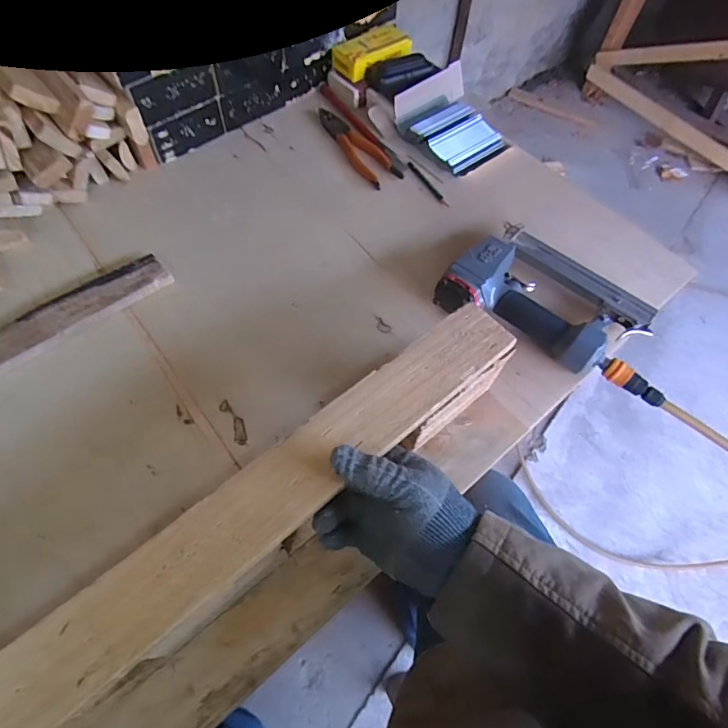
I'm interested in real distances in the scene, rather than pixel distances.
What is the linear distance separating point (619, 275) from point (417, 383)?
39.9cm

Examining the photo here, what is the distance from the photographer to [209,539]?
0.33 m

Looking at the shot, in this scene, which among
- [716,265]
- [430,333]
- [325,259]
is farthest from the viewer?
[716,265]

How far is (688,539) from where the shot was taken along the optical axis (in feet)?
3.43

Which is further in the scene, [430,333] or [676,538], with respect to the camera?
[676,538]

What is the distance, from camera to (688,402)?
1220 millimetres

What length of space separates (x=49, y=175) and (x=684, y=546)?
1.35 meters

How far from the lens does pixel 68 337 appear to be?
1.729 ft

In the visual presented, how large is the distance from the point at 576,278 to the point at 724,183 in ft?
4.39

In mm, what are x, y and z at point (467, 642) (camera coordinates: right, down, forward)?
(72, 193, 322)

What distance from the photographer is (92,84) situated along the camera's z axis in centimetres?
58.7

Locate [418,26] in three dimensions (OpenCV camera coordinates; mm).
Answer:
(151, -937, 1292)

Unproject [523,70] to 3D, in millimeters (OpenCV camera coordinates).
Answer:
(587, -1079, 1713)

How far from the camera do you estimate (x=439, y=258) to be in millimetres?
631

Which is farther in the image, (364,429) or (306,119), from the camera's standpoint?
(306,119)

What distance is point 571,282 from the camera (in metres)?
0.59

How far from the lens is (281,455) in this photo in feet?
1.19

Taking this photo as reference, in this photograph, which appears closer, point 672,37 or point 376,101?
point 376,101

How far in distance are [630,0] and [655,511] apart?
1.57 m

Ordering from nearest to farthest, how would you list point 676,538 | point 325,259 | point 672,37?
point 325,259, point 676,538, point 672,37

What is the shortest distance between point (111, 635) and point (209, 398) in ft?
0.84

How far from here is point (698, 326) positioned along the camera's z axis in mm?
1288

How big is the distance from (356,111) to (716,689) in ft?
2.60
